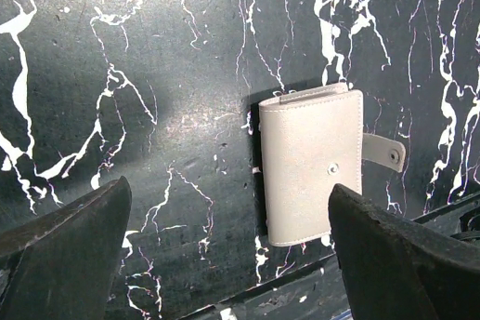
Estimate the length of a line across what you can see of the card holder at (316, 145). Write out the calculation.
Real size ≈ 9.4 cm
Opposite edges: (264, 174), (402, 146)
Apparent size = sqrt((402 - 264)^2 + (174 - 146)^2) = 141 px
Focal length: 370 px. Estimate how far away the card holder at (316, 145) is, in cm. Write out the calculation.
Distance from the camera = focal length * real size / apparent size = 370 * 9.4 / 141 = 24.7 cm
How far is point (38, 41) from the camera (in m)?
0.176
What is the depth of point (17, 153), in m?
0.184
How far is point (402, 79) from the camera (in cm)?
30.1
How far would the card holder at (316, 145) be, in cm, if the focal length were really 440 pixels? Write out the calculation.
Distance from the camera = focal length * real size / apparent size = 440 * 9.4 / 141 = 29.3 cm
